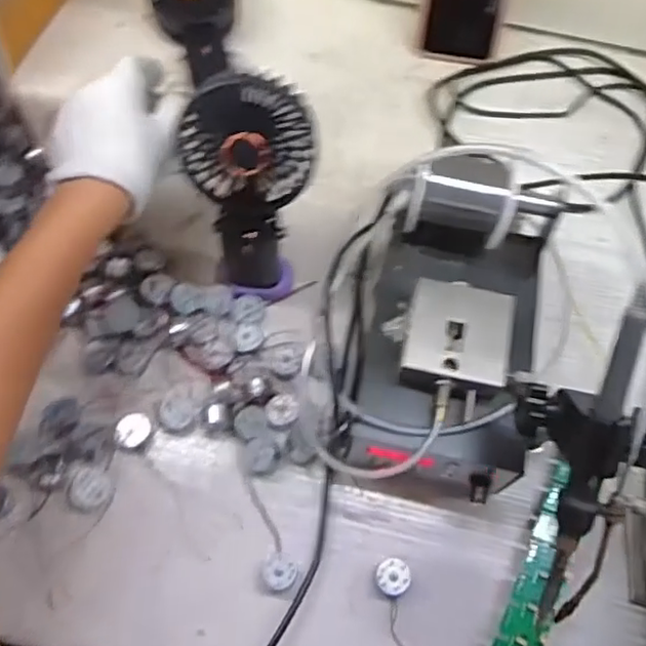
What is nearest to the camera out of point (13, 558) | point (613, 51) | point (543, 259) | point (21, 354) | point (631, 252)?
point (21, 354)

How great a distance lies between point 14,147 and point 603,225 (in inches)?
19.36

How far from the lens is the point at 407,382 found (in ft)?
1.388

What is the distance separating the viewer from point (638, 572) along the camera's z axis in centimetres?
44.0

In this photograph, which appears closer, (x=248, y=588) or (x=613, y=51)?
(x=248, y=588)

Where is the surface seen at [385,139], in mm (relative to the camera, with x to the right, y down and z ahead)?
(59, -175, 626)

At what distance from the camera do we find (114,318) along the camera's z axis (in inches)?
19.41

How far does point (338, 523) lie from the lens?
1.476 ft

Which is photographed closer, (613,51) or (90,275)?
(90,275)

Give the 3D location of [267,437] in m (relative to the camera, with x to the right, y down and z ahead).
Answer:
(-0.040, 0.082, 0.469)

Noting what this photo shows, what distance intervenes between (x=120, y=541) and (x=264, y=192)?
0.826 ft

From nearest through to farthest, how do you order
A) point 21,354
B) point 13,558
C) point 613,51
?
point 21,354 < point 13,558 < point 613,51

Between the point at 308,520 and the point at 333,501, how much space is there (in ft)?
0.072

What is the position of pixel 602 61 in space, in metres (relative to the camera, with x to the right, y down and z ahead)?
(0.271, -0.255, 0.638)

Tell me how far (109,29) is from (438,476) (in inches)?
19.45

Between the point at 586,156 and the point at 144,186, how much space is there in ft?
1.326

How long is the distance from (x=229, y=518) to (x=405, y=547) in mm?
122

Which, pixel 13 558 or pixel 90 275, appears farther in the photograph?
pixel 90 275

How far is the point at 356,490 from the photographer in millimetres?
464

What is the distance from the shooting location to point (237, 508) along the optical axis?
446 millimetres

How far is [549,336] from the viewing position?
17.66 inches

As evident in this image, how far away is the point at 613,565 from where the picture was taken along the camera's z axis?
1.472ft

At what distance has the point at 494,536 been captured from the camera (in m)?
0.454
